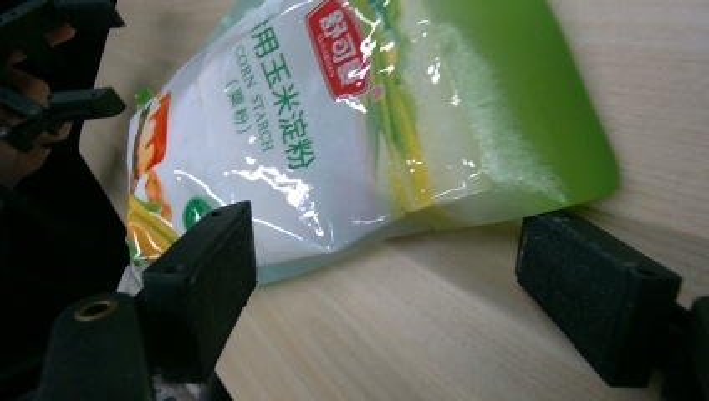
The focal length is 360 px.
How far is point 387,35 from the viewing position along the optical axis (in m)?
0.12

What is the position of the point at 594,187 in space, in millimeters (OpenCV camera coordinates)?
(61, -3, 92)

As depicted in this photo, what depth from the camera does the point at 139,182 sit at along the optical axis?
0.17 meters

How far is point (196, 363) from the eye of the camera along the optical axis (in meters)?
0.07

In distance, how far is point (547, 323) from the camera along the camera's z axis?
0.10m

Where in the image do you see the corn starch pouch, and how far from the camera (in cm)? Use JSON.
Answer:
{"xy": [351, 126], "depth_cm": 12.8}

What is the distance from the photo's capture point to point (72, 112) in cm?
24.3

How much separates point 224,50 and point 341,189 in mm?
83

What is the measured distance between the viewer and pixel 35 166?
333 millimetres

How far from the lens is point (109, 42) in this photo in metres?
0.46

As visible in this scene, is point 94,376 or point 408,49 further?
point 408,49

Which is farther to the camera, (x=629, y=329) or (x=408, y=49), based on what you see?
(x=408, y=49)

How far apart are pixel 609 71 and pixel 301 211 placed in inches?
4.14

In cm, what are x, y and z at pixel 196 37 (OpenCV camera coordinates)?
(-12.3, -12.7, 28.2)

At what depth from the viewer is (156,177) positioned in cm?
16.8

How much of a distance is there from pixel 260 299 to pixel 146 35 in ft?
1.08

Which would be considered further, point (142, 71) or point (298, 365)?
point (142, 71)

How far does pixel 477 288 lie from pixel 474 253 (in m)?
0.01
